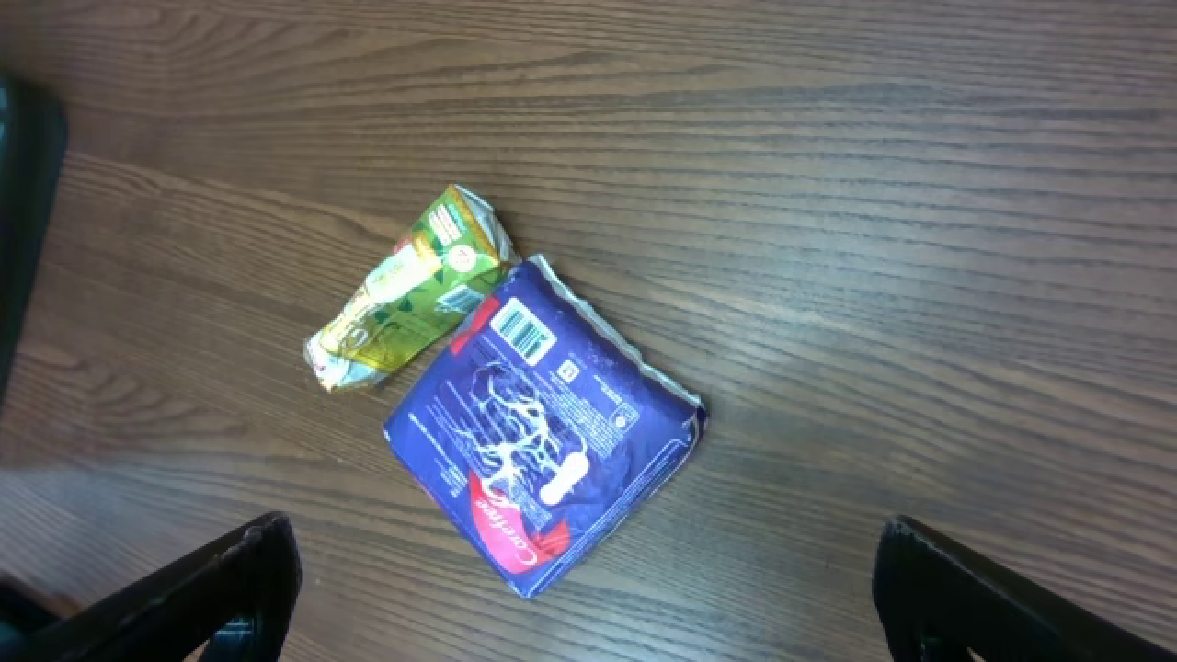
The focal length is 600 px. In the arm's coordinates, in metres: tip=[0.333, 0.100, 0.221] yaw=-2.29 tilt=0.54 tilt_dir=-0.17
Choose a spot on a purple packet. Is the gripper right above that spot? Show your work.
Purple packet: pixel (541, 431)
Where the gripper would land: (717, 406)
Error right in the image ≈ -0.076 m
Error up in the image ≈ -0.008 m
Image right, in the arm's axes = (cos(yaw), sin(yaw)) = (cos(-2.29), sin(-2.29)) = (-0.659, -0.752)
Image up, in the arm's axes = (-sin(yaw), cos(yaw)) = (0.752, -0.659)
Move = error right * image right + error up * image up = -0.076 * (-0.659, -0.752) + (-0.008) * (0.752, -0.659) = (0.044, 0.062) m
New position = tip + move = (0.333, 0.100) + (0.044, 0.062) = (0.377, 0.162) m
Length of the move = sqrt(0.044^2 + 0.062^2) = 0.076 m
Lined up (within 0.02 m)? 0.076 >= 0.02, so no
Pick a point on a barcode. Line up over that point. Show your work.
Barcode: pixel (528, 337)
Where the gripper would land: (717, 406)
Error right in the image ≈ -0.085 m
Error up in the image ≈ 0.036 m
Image right, in the arm's axes = (cos(yaw), sin(yaw)) = (cos(-2.29), sin(-2.29)) = (-0.659, -0.752)
Image up, in the arm's axes = (-sin(yaw), cos(yaw)) = (0.752, -0.659)
Move = error right * image right + error up * image up = -0.085 * (-0.659, -0.752) + 0.036 * (0.752, -0.659) = (0.083, 0.040) m
New position = tip + move = (0.333, 0.100) + (0.083, 0.040) = (0.416, 0.140) m
Length of the move = sqrt(0.083^2 + 0.040^2) = 0.092 m
Lined up already (within 0.02 m)? 0.092 >= 0.02, so no
